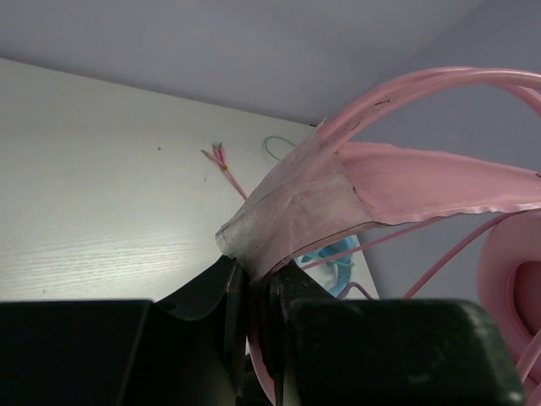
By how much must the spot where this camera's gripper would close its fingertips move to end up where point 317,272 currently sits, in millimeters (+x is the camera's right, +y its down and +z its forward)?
(107, 131, 603)

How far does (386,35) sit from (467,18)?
187mm

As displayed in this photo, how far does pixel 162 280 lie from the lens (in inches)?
20.41

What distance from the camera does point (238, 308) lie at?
0.284 feet

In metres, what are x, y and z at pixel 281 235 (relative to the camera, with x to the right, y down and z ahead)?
(0.003, 0.009, 0.105)

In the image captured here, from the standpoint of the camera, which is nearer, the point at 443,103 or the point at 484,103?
the point at 484,103

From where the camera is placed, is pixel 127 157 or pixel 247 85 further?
pixel 247 85

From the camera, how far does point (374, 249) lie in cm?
91.4

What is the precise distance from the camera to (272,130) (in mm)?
865

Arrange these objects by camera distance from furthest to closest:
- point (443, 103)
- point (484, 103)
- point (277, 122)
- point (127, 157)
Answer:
point (277, 122) → point (443, 103) → point (484, 103) → point (127, 157)

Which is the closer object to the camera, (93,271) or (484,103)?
(93,271)

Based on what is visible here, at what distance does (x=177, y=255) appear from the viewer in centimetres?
55.3

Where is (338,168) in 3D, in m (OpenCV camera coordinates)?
(0.022, -0.013, 0.111)

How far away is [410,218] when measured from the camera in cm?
10.1

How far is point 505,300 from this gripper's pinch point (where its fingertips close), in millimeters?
132

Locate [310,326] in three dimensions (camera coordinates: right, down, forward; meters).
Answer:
(0.004, 0.012, 0.032)

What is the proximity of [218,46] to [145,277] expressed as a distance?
1.398ft

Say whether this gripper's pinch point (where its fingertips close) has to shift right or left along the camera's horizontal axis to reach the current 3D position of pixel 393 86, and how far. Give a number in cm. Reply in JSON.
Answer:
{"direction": "right", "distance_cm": 4.9}

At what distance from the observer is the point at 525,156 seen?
2.169 feet

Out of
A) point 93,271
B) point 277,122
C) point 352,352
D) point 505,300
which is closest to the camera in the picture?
point 352,352

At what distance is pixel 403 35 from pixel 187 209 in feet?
1.99

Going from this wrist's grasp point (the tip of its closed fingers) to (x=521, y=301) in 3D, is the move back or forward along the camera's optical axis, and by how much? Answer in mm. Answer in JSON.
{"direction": "forward", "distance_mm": 20}

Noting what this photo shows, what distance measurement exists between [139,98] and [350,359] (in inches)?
26.96

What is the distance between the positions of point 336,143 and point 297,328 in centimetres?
9.2

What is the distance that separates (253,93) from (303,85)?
127 mm

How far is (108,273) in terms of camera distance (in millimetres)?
469

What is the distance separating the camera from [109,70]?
0.58m
